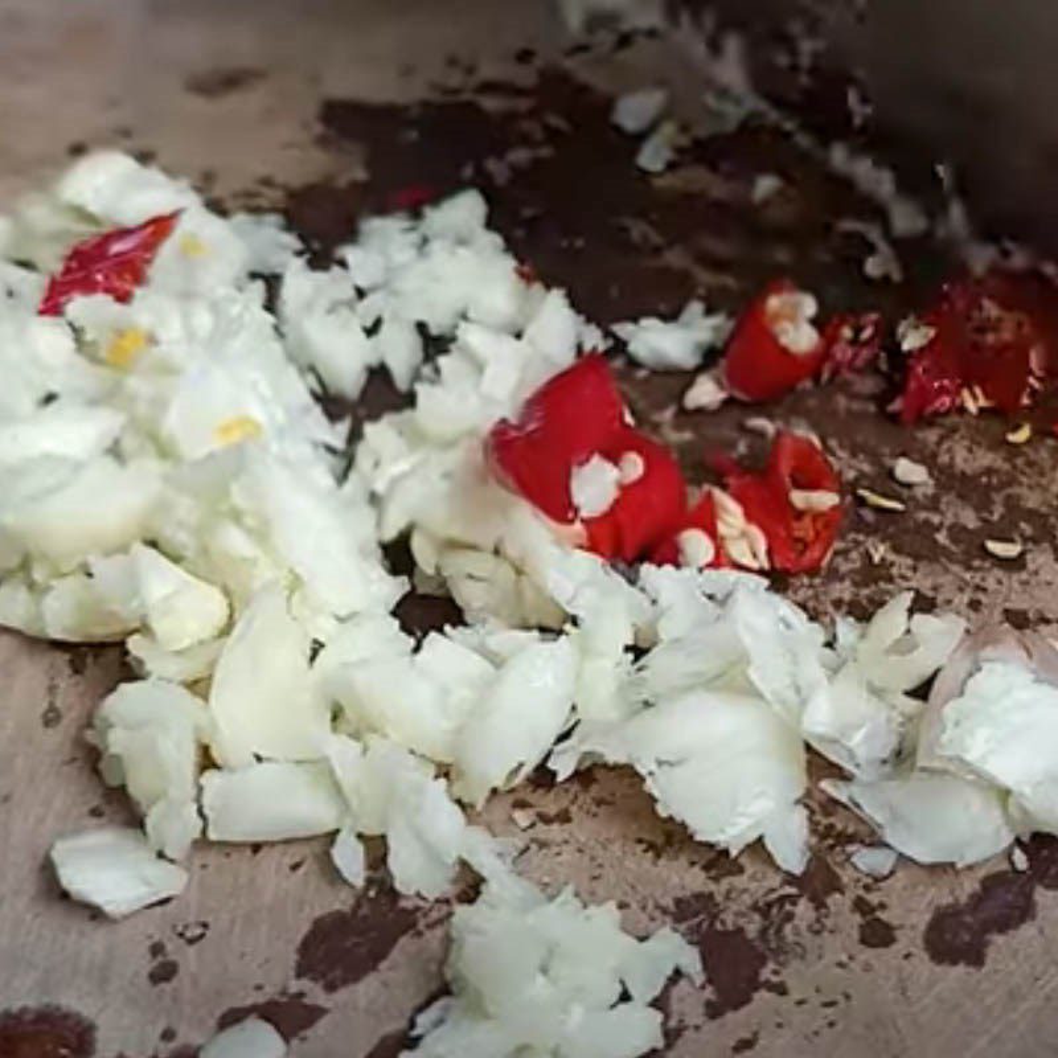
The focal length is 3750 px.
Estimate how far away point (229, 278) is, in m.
0.313
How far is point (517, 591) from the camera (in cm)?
28.1
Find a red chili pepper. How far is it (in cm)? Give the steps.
Location: (558, 434)
Edges: (517, 491), (607, 364)
Size in pixels = sqrt((607 - 517)^2 + (491 - 364)^2) = 156 px
Physical size: about 1.2 cm
Distance = focal length * physical size / size in pixels = 3750 * 1.2 / 156 = 28.8 cm
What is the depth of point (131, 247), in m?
0.311
